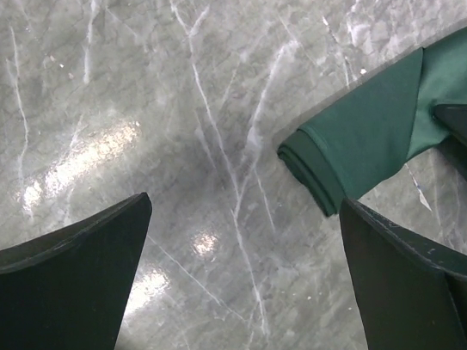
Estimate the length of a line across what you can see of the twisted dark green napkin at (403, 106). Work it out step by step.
Real size ≈ 8.1 cm
Endpoints: (380, 72), (430, 146)
Size in the image = √((430 - 380)² + (146 - 72)²) = 89 px
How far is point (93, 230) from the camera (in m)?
0.101
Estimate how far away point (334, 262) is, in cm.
30.3
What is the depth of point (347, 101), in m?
0.279
